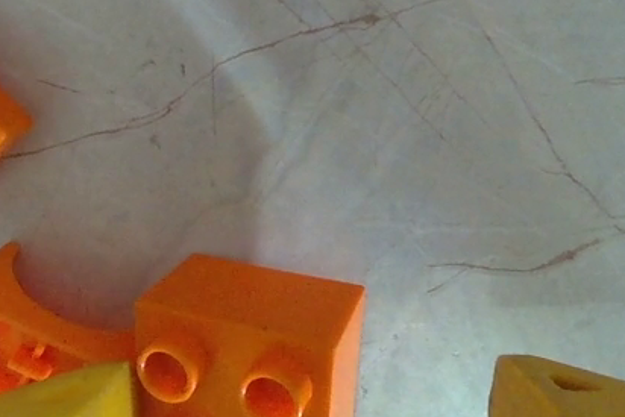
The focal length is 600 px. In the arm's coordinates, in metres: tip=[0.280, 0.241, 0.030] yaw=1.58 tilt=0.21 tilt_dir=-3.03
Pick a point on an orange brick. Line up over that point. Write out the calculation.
Orange brick: pixel (260, 361)
Spot straight below the gripper: (313, 390)
Offset right in the image ≈ -0.008 m
Offset up in the image ≈ 0.008 m
Image right, in the arm's axes = (cos(yaw), sin(yaw)) = (cos(1.58), sin(1.58)) = (-0.009, 1.000)
Image up, in the arm's axes = (-sin(yaw), cos(yaw)) = (-1.000, -0.009)
Move = offset right × image right + offset up × image up = -0.008 × (-0.009, 1.000) + 0.008 × (-1.000, -0.009) = (-0.008, -0.008) m
Goal = tip + move = (0.280, 0.241) + (-0.008, -0.008) = (0.272, 0.233) m
Length of the move = √((-0.008)² + (-0.008)²) = 0.011 m
Already lined up (within 0.02 m)? 0.011 < 0.02, so yes
